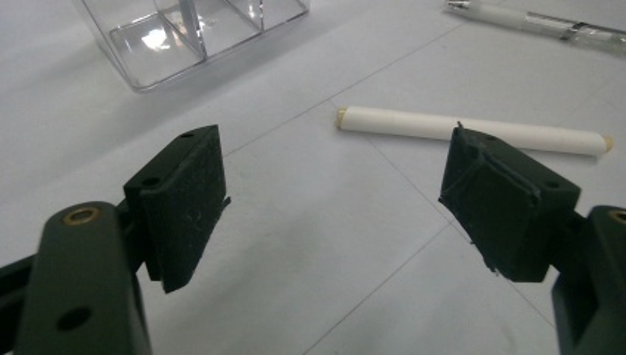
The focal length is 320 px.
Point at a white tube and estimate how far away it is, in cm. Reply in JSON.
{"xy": [358, 119], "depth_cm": 16.5}
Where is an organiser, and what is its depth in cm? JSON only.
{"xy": [160, 36], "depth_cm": 19.6}
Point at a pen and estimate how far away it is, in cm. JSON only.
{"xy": [585, 34], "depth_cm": 21.9}
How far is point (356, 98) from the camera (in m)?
0.182
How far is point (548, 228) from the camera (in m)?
0.073
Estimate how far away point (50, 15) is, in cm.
19.8
